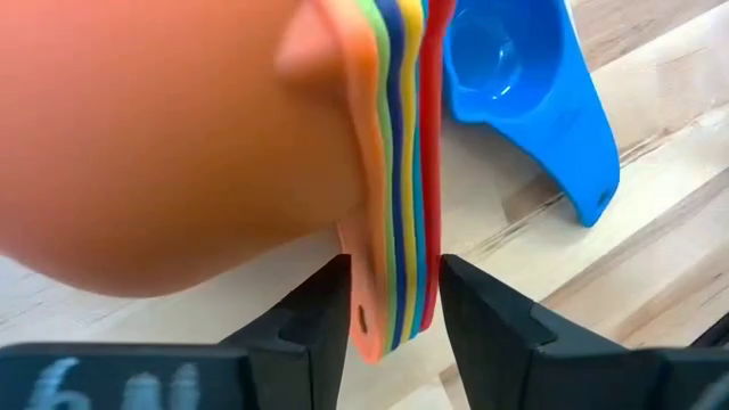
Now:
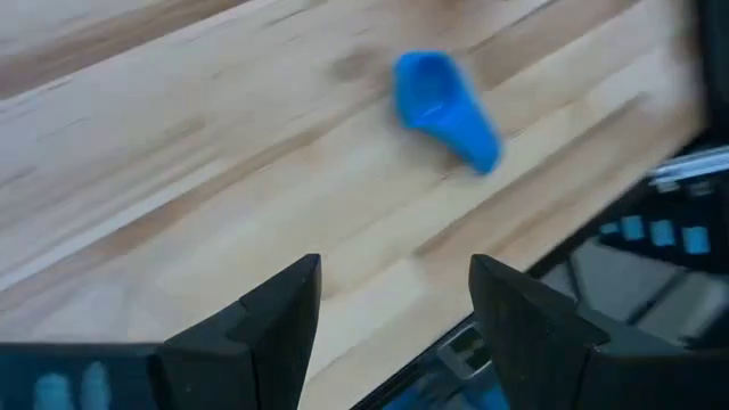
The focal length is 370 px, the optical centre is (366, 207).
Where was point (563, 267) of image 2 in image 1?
hidden
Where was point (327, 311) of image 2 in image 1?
out of view
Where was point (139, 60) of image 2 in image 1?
out of view
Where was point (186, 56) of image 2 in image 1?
out of view
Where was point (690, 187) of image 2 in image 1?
out of view
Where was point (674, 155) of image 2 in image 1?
out of view
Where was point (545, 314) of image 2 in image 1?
on the gripper
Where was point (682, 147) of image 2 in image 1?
out of view
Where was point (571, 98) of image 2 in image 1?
out of view
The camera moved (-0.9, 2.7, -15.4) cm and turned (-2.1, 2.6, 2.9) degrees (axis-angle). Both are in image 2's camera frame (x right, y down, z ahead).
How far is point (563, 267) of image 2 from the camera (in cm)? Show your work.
In image 1: hidden, so can't triangulate
Estimated depth ≈ 40.6 cm
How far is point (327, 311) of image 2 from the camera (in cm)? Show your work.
In image 1: out of view, so can't triangulate
Estimated depth ≈ 29.8 cm
